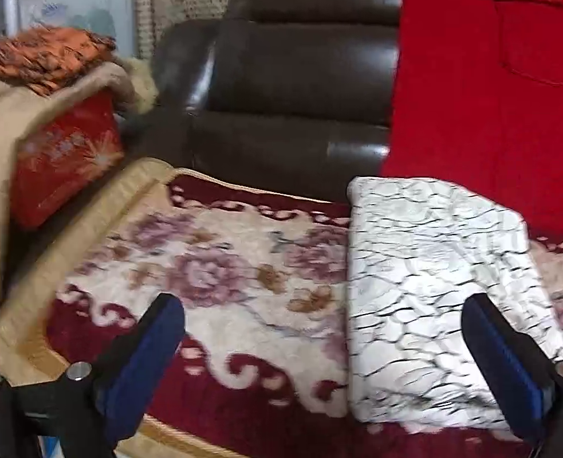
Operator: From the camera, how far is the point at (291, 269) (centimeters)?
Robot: 53.0
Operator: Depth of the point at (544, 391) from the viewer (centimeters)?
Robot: 6.0
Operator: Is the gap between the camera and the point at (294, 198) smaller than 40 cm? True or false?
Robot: False
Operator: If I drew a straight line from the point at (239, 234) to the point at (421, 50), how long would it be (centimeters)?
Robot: 53.8
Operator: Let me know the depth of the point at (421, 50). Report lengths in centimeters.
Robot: 64.5
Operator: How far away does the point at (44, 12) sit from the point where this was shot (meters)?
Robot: 0.702
